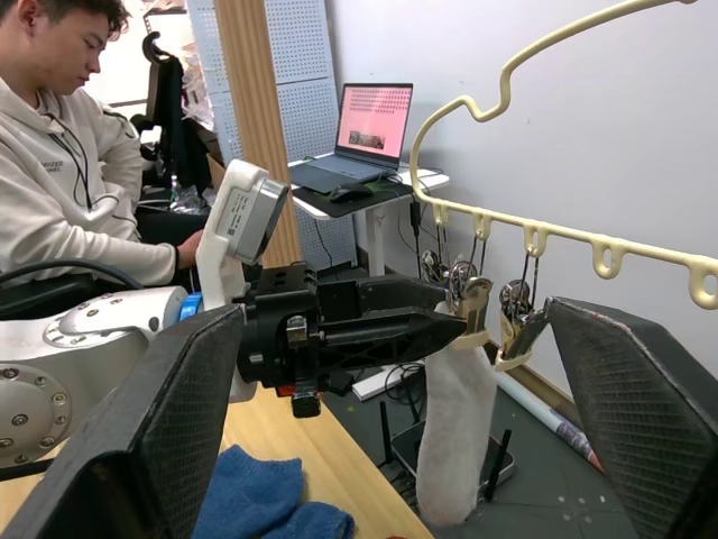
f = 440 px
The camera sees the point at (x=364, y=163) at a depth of 134 cm.
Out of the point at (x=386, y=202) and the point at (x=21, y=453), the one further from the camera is the point at (x=386, y=202).
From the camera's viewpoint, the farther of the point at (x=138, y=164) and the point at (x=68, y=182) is the point at (x=138, y=164).
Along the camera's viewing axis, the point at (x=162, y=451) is 6 cm out.
